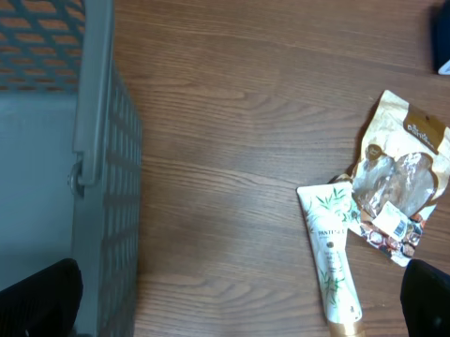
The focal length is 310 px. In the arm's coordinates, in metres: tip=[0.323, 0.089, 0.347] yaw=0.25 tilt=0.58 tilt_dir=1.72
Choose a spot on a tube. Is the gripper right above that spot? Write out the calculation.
Tube: pixel (330, 207)
Going straight down, the gripper lands at: (218, 220)
Offset right in the image ≈ 0.157 m
Offset up in the image ≈ 0.022 m
Image right, in the arm's axes = (cos(yaw), sin(yaw)) = (cos(0.25), sin(0.25)) = (0.969, 0.247)
Image up, in the arm's axes = (-sin(yaw), cos(yaw)) = (-0.247, 0.969)
Move = offset right · image right + offset up · image up = 0.157 · (0.969, 0.247) + 0.022 · (-0.247, 0.969) = (0.147, 0.060) m
Goal = tip + move = (0.323, 0.089) + (0.147, 0.060) = (0.470, 0.149) m
Length of the move = √(0.147² + 0.060²) = 0.159 m
Lined up (within 0.02 m)? 0.159 ≥ 0.02, so no
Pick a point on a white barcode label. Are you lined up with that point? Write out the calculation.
White barcode label: pixel (390, 220)
Going straight down, the gripper lands at: (218, 220)
Offset right in the image ≈ 0.246 m
Offset up in the image ≈ 0.004 m
Image right, in the arm's axes = (cos(yaw), sin(yaw)) = (cos(0.25), sin(0.25)) = (0.969, 0.247)
Image up, in the arm's axes = (-sin(yaw), cos(yaw)) = (-0.247, 0.969)
Move = offset right · image right + offset up · image up = 0.246 · (0.969, 0.247) + 0.004 · (-0.247, 0.969) = (0.237, 0.065) m
Goal = tip + move = (0.323, 0.089) + (0.237, 0.065) = (0.560, 0.154) m
Length of the move = √(0.237² + 0.065²) = 0.246 m
Lined up (within 0.02 m)? 0.246 ≥ 0.02, so no
